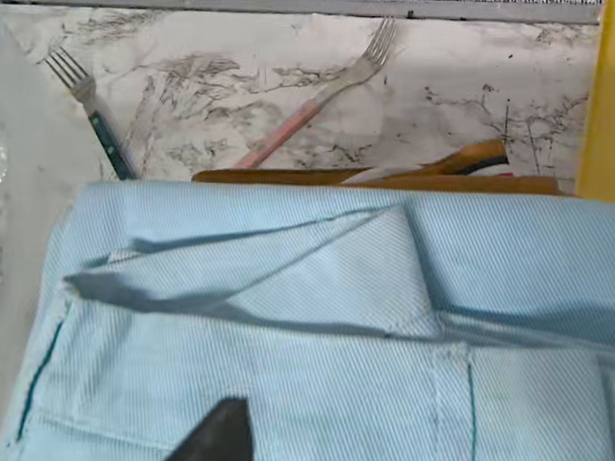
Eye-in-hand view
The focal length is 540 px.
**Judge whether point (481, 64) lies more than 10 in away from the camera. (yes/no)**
Yes

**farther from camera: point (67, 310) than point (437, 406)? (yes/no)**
Yes

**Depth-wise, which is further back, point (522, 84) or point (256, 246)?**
It's point (522, 84).

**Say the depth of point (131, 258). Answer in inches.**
10.1 in or so.

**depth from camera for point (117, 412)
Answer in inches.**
About 9.3 in.

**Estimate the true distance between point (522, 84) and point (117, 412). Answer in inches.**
It comes to 13.6 in.

